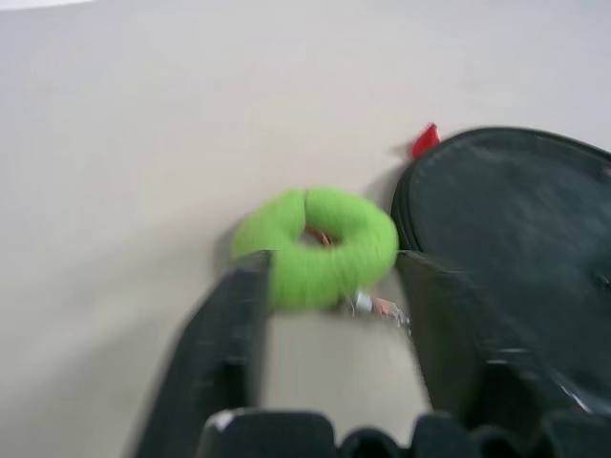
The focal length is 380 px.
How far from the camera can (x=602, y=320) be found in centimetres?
16.6

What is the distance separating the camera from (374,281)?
0.493 ft

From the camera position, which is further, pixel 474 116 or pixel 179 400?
pixel 474 116

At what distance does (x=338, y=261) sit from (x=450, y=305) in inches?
2.83

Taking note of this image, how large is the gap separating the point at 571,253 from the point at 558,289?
2.3 centimetres

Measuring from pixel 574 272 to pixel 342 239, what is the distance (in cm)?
11.8

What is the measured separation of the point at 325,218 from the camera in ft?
0.535

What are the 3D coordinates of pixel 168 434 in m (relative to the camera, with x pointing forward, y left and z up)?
(0.061, 0.022, -0.033)

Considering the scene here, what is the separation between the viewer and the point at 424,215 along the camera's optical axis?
0.609ft

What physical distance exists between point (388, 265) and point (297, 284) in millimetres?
38

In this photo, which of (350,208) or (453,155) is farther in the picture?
(453,155)

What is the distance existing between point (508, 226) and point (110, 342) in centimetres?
18.8

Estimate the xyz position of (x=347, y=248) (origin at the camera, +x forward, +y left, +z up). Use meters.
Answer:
(0.148, -0.017, -0.007)

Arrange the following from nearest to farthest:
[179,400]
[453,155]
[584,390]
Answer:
[179,400]
[584,390]
[453,155]

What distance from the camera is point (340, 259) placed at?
0.146m

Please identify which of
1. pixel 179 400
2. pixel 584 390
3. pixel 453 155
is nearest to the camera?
pixel 179 400

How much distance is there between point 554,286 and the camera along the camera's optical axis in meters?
0.176

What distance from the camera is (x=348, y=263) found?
0.145m

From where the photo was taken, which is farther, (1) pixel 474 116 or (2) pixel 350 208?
(1) pixel 474 116

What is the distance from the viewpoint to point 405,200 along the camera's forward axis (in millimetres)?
190

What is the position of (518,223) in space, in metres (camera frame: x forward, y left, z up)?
(0.193, -0.110, 0.004)

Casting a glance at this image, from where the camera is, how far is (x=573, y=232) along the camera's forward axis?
0.635 feet

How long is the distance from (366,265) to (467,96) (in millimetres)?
220
